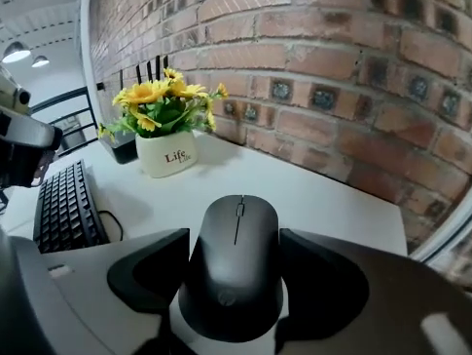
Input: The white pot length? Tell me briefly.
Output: I'd guess 4.5in.
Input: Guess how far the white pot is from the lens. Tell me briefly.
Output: 9.8in.
